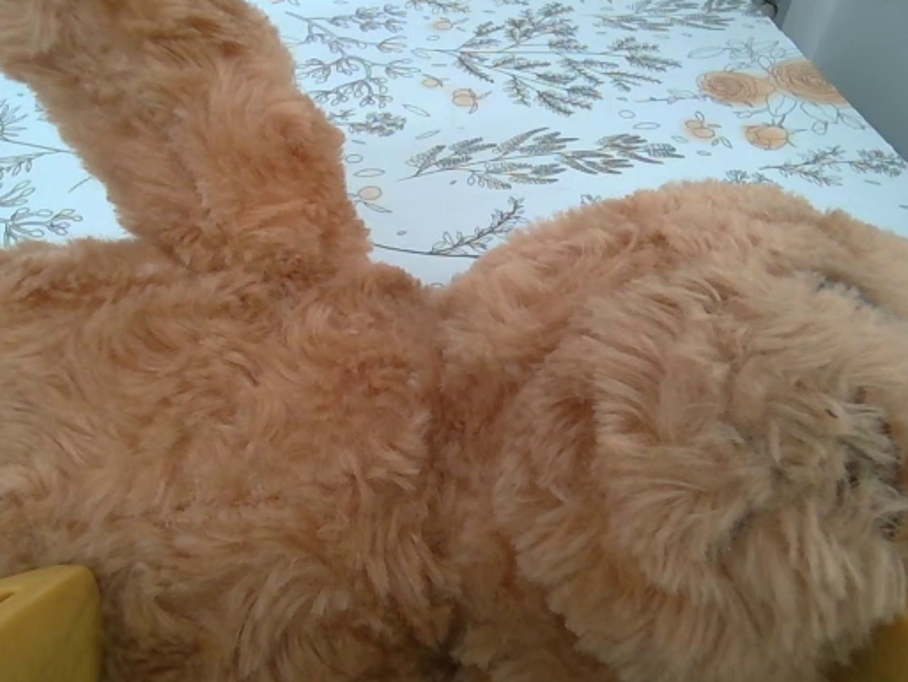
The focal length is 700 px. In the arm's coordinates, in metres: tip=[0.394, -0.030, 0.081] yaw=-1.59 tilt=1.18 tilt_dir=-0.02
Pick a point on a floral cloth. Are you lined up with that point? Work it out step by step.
Floral cloth: at (498, 101)
Where the gripper would land if lowered vertically: (455, 602)
Error right in the picture ≈ 0.019 m
Error up in the picture ≈ 0.244 m
Picture right, in the arm's axes = (cos(yaw), sin(yaw)) = (cos(-1.59), sin(-1.59)) = (-0.019, -1.000)
Picture up, in the arm's axes = (-sin(yaw), cos(yaw)) = (1.000, -0.019)
Move = error right × picture right + error up × picture up = 0.019 × (-0.019, -1.000) + 0.244 × (1.000, -0.019) = (0.244, -0.024) m
Target = tip + move = (0.394, -0.030) + (0.244, -0.024) = (0.638, -0.054) m
Distance to move = √(0.244² + (-0.024)²) = 0.245 m
Lined up (within 0.02 m)? 0.245 ≥ 0.02, so no
